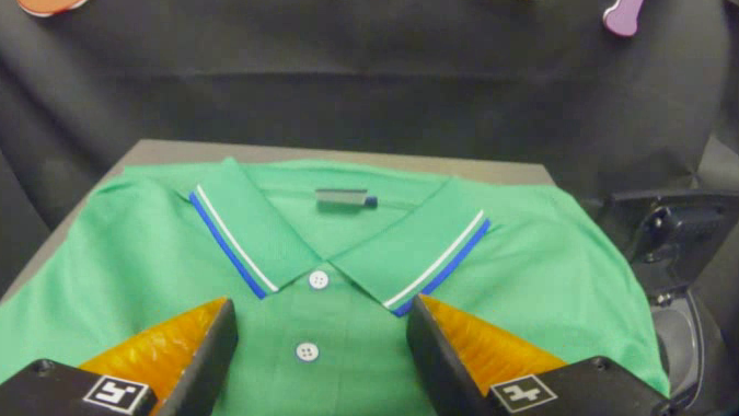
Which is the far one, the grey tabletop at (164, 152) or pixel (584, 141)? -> pixel (584, 141)
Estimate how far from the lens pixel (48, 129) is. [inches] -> around 20.4 inches
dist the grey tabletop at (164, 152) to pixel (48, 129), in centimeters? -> around 60.4 centimeters
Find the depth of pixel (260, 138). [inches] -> around 24.0 inches
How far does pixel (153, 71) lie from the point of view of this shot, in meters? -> around 0.478 meters
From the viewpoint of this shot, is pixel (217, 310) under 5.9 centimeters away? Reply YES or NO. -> NO
